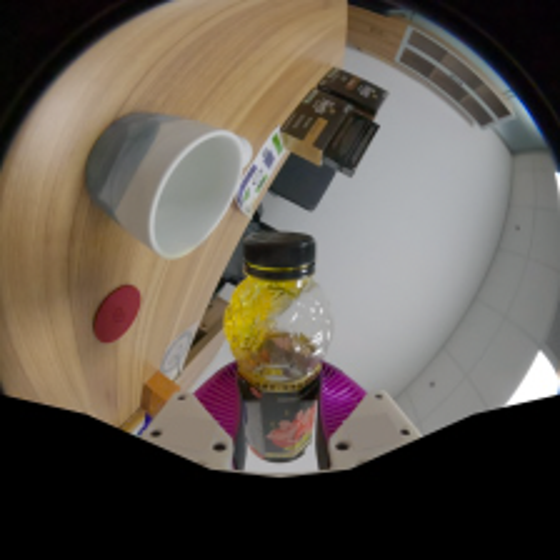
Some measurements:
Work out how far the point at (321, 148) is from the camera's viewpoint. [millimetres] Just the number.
360
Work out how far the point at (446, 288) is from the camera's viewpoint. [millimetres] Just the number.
1548
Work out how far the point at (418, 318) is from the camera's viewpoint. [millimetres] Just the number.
1642
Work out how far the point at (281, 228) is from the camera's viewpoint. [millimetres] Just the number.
1618
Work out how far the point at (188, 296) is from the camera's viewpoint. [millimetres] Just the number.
447
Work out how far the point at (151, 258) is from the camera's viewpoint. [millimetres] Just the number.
245
